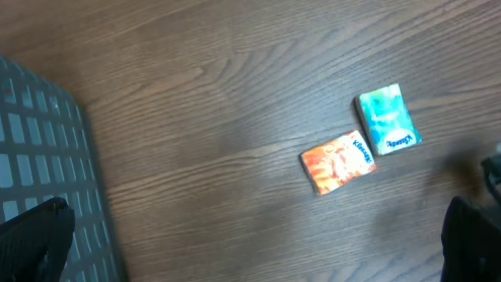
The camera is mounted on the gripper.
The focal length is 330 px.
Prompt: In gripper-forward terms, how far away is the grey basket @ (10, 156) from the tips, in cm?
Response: The grey basket @ (10, 156) is 13.8 cm ahead.

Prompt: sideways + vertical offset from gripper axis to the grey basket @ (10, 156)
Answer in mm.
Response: The gripper should go 185 mm to the left and 80 mm down.

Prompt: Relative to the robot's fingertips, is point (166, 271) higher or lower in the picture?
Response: Point (166, 271) is lower in the picture.

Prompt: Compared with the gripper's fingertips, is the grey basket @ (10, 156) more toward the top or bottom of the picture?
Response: The grey basket @ (10, 156) is nearer the top of the picture than the gripper's fingertips.

